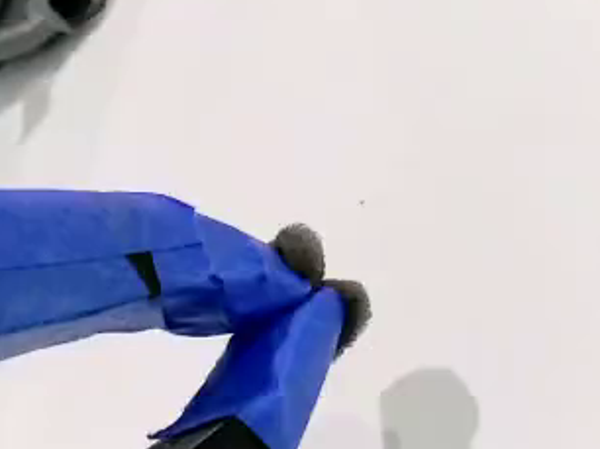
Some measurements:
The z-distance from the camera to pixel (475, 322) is 15.9cm.
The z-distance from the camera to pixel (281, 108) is 23.1cm.
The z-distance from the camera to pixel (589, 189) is 15.0cm.
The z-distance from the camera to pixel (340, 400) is 17.8cm.
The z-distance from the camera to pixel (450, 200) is 17.4cm.
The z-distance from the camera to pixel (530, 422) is 14.3cm.
